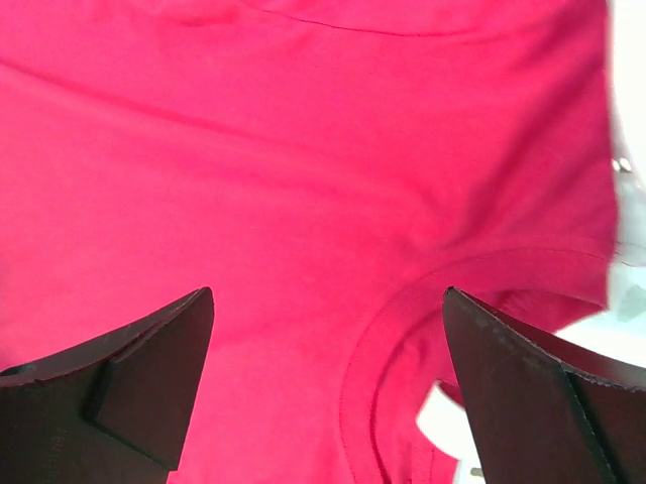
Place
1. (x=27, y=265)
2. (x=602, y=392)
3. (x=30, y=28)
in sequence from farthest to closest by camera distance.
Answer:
(x=27, y=265) → (x=30, y=28) → (x=602, y=392)

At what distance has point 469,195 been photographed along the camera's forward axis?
0.19 m

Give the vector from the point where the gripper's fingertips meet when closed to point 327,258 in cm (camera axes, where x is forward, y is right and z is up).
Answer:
(7.6, -0.1, 1.2)

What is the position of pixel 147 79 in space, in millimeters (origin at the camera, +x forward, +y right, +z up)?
(259, -121, 112)

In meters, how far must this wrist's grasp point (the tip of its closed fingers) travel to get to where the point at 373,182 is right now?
0.08

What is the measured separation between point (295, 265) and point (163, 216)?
0.358ft

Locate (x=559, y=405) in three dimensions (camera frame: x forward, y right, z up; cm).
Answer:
(7.4, 4.3, -3.0)

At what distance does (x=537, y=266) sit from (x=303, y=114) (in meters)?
0.14

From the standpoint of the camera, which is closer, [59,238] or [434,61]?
[434,61]

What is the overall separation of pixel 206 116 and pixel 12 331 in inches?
12.89

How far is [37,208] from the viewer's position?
1.111 feet

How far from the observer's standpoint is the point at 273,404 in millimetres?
262

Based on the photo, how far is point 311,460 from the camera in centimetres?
25.7

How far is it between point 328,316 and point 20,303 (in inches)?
12.99

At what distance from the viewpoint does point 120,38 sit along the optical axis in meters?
0.26

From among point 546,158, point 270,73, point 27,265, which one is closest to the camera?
point 546,158

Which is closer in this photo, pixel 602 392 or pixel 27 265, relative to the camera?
pixel 602 392

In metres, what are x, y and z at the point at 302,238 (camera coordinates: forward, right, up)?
(0.230, -0.017, 0.006)

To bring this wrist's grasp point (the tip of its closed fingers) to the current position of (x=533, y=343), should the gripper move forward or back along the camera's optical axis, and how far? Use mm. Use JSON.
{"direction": "back", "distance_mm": 60}

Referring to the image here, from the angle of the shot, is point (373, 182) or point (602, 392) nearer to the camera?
point (602, 392)

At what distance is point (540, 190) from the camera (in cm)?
17.4

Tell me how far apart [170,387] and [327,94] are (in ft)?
0.53

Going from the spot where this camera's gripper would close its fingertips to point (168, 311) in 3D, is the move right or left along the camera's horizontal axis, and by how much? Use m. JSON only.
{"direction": "left", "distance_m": 0.046}

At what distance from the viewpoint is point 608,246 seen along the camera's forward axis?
16.8 centimetres

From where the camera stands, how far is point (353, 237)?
217 mm

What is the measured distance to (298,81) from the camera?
21.4cm

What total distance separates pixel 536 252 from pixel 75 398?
0.579 ft
